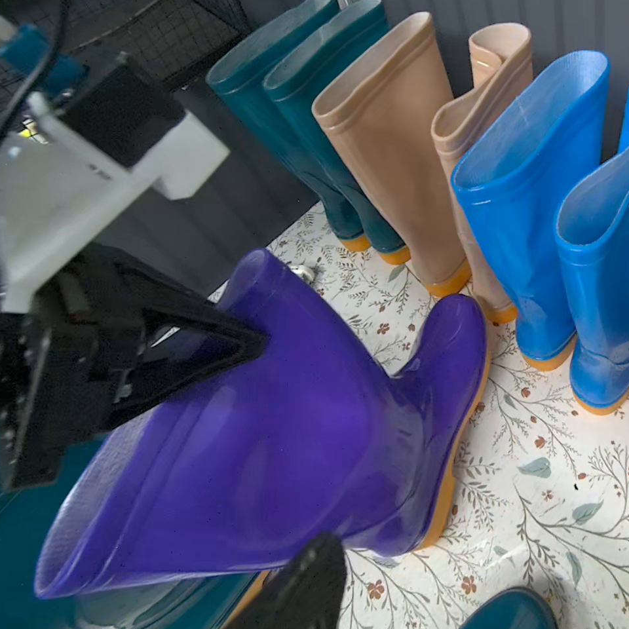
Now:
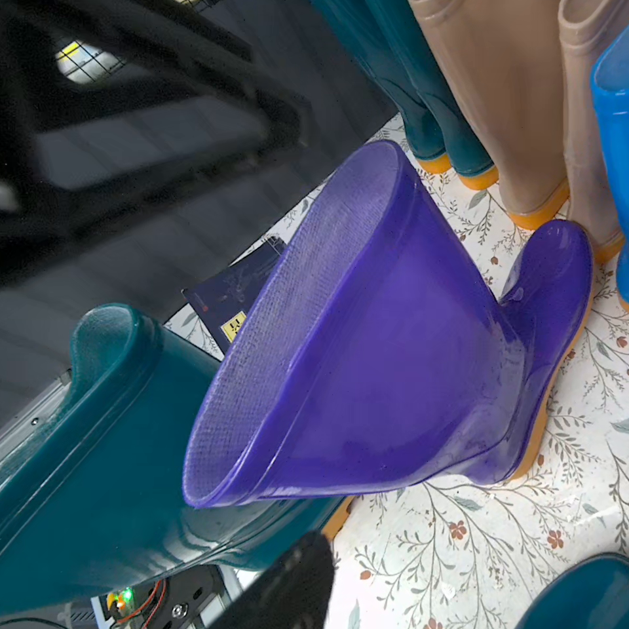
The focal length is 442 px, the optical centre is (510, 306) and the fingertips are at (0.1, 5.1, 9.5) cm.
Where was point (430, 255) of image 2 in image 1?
[304, 342]
